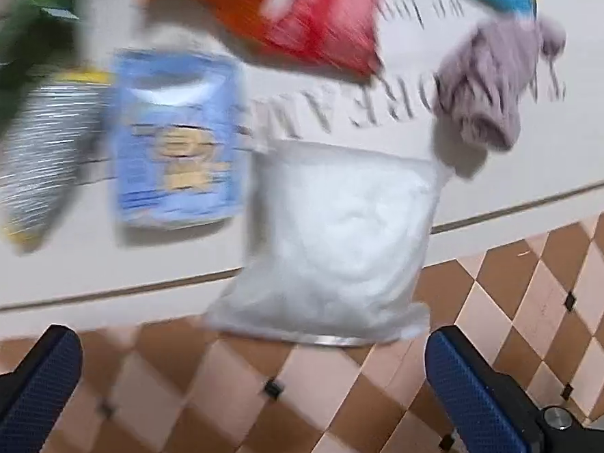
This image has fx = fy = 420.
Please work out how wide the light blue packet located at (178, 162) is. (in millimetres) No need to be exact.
69 mm

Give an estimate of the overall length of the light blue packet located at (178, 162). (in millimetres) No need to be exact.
98 mm

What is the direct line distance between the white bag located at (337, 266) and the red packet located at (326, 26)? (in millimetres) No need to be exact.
133 mm

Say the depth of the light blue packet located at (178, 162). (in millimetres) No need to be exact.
224 mm

